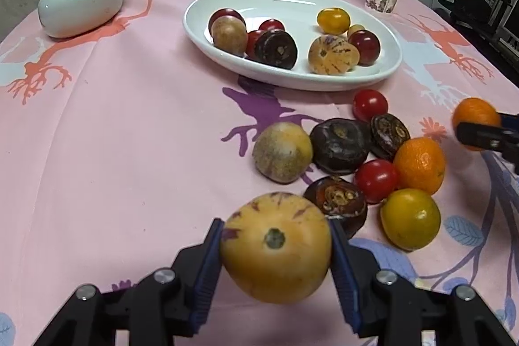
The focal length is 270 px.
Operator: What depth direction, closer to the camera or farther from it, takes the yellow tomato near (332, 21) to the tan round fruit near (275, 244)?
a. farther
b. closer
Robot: b. closer
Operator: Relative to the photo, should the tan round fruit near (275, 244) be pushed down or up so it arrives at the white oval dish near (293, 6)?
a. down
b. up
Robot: b. up
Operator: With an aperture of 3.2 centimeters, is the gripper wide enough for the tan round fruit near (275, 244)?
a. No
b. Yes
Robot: a. No
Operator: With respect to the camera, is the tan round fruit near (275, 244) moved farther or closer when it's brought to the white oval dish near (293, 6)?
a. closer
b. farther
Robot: b. farther
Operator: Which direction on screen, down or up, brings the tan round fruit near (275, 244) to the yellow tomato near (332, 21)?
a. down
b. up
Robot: b. up
